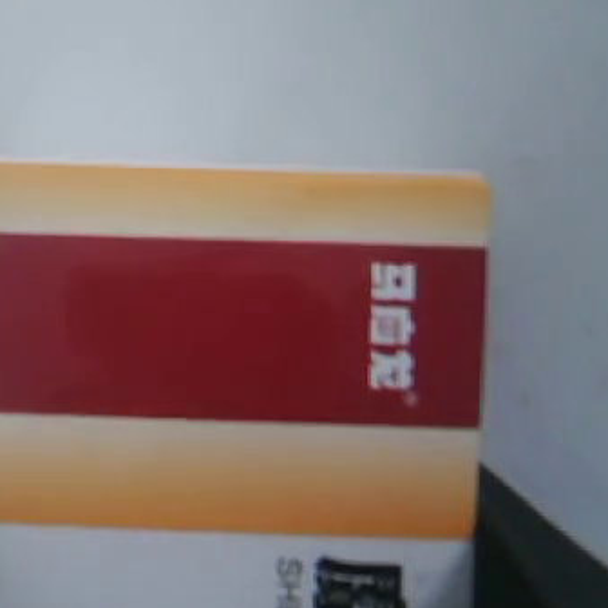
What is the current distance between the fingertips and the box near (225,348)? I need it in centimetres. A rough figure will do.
3 cm.
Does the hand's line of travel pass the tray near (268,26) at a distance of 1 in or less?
No.
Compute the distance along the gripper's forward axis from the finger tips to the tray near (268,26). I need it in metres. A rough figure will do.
0.03 m.
